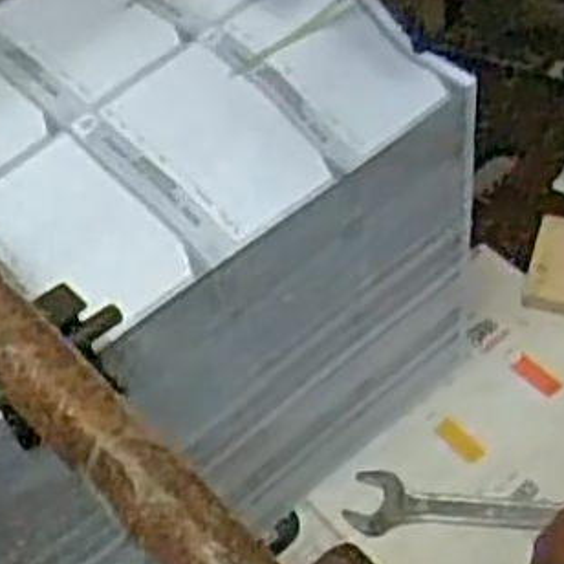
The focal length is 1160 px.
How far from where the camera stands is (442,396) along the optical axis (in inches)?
37.68

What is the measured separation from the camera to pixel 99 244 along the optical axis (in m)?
0.679

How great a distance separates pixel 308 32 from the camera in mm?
754

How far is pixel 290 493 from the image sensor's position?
0.899m

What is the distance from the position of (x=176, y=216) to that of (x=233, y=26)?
0.152m

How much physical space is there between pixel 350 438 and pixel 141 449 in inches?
21.02

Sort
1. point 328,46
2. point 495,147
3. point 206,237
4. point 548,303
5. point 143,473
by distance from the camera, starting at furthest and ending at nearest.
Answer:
point 495,147
point 548,303
point 328,46
point 206,237
point 143,473

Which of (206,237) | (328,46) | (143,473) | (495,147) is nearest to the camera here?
(143,473)

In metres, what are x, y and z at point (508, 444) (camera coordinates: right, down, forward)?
(0.181, 0.129, 0.928)

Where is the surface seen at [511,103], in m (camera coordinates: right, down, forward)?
(0.223, -0.173, 1.117)

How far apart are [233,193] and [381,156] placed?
9.8cm

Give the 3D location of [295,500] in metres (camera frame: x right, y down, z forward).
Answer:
(0.011, 0.170, 0.905)

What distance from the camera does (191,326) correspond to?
69.8cm

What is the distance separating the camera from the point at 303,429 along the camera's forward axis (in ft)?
2.829

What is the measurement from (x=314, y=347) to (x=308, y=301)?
49mm

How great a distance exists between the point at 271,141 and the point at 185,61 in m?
0.092

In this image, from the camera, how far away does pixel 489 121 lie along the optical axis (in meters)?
1.111

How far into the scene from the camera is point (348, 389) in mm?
875

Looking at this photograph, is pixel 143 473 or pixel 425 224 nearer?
pixel 143 473

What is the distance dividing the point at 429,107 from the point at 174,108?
162mm

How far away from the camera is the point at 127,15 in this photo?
79.3cm

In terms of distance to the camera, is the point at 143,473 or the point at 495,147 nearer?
the point at 143,473

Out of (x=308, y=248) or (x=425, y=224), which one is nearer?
(x=308, y=248)
